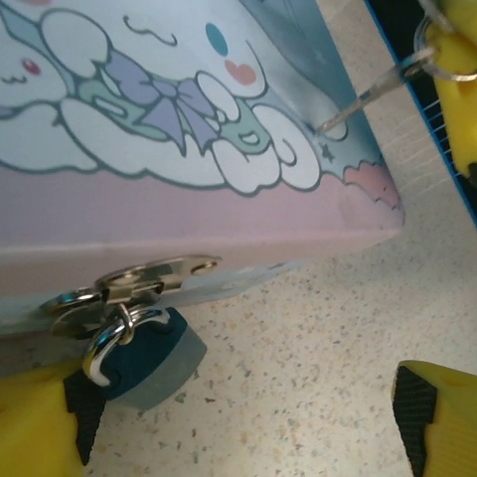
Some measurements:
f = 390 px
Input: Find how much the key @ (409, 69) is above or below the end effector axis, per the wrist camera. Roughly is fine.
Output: Up 7 cm.
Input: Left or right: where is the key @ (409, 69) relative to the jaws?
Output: Right.
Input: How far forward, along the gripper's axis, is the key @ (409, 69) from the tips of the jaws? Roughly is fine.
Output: 2 cm.
